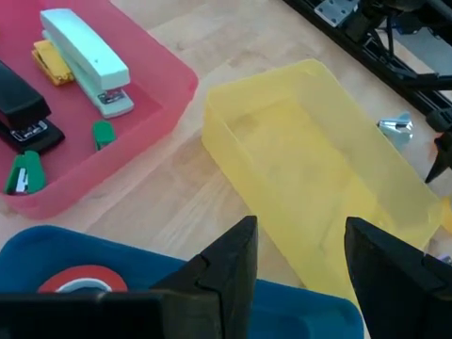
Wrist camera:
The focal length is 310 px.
Based on the photo, which is farther from the gripper's fingertips: the pale green stapler @ 85,58 or the red-orange tape roll @ 84,281? the pale green stapler
For a robot that picked up the pale green stapler @ 85,58, which way would it carry it to reach the black stapler @ 7,99, left or right in the frame? left
Considering only the image's vertical axis, to reach the red-orange tape roll @ 84,281, which way does the black stapler @ 7,99 need to move? down
